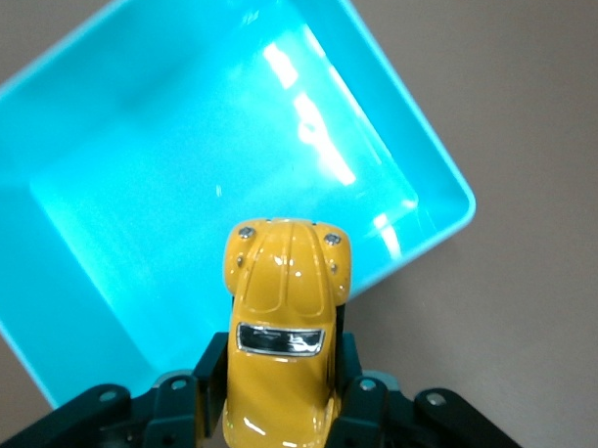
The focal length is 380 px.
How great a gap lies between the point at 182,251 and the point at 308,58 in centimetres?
21.0

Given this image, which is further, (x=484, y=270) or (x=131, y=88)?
(x=484, y=270)

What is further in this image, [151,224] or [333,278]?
[151,224]

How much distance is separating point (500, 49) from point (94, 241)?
406mm

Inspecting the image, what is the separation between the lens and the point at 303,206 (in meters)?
0.343

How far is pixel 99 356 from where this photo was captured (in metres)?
0.310

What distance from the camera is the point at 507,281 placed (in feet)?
1.098

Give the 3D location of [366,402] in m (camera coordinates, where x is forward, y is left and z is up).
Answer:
(0.108, -0.019, -0.051)

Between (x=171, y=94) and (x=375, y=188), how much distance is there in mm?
201

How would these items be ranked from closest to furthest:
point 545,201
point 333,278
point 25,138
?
point 333,278, point 25,138, point 545,201

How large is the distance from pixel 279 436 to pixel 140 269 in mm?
269

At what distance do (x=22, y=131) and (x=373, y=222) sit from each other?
286mm

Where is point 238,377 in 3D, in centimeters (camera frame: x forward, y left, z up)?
(13.5, 2.2, -5.5)

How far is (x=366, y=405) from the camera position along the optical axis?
0.347 feet

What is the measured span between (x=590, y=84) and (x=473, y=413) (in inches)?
13.53

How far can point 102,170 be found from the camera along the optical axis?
1.166ft

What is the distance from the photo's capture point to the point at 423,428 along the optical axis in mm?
103

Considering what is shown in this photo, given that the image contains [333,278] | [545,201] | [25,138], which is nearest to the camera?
[333,278]

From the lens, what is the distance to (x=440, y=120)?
330mm

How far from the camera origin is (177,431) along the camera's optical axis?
89 millimetres

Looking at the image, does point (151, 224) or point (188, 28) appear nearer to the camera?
point (188, 28)

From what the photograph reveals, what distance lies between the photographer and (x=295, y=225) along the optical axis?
5.75 inches

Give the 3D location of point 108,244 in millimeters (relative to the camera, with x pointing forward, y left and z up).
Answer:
(359, 180, -19)
